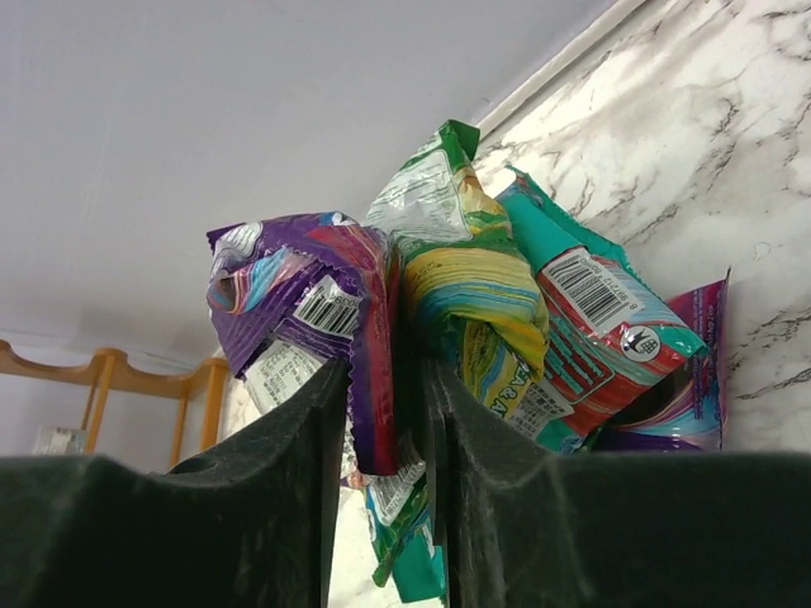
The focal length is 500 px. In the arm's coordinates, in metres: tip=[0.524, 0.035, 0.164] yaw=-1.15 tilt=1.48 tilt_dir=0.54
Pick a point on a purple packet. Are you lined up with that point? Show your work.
Purple packet: pixel (285, 272)
Spot straight below the gripper: (385, 367)
Gap right in the picture: about 0.002 m
Gap up in the picture: about 0.019 m
Picture right, in the arm's axes = (cos(yaw), sin(yaw)) = (cos(-1.15), sin(-1.15)) = (0.408, -0.913)
Picture up, in the arm's axes = (-sin(yaw), cos(yaw)) = (0.913, 0.408)
Move = gap right * picture right + gap up * picture up = 0.002 * (0.408, -0.913) + 0.019 * (0.913, 0.408) = (0.018, 0.006) m
New position = tip + move = (0.524, 0.035) + (0.018, 0.006) = (0.542, 0.041) m
Distance to move = sqrt(0.018^2 + 0.006^2) = 0.019 m
Lined up (within 0.02 m)? 0.019 < 0.02, so yes
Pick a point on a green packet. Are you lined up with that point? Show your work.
Green packet: pixel (472, 279)
Spot straight below the gripper: (385, 367)
Gap right in the picture: about 0.025 m
Gap up in the picture: about 0.023 m
Picture right, in the arm's axes = (cos(yaw), sin(yaw)) = (cos(-1.15), sin(-1.15)) = (0.408, -0.913)
Picture up, in the arm's axes = (-sin(yaw), cos(yaw)) = (0.913, 0.408)
Move = gap right * picture right + gap up * picture up = 0.025 * (0.408, -0.913) + 0.023 * (0.913, 0.408) = (0.031, -0.013) m
New position = tip + move = (0.524, 0.035) + (0.031, -0.013) = (0.555, 0.022) m
Distance to move = sqrt(0.031^2 + (-0.013)^2) = 0.034 m
Lined up (within 0.02 m)? 0.034 >= 0.02, so no
